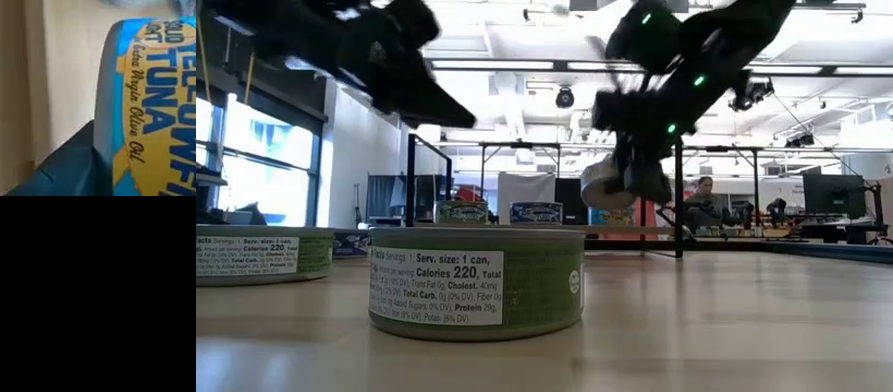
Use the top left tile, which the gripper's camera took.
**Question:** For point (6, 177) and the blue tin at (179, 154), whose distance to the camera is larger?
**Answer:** point (6, 177)

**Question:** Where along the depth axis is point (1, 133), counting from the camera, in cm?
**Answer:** 19.3 cm

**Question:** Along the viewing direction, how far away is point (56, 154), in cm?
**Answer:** 8.4 cm

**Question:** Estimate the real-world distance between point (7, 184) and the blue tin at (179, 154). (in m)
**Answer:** 0.137 m

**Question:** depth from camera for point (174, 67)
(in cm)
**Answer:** 8.0 cm

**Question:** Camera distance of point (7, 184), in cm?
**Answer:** 19.5 cm

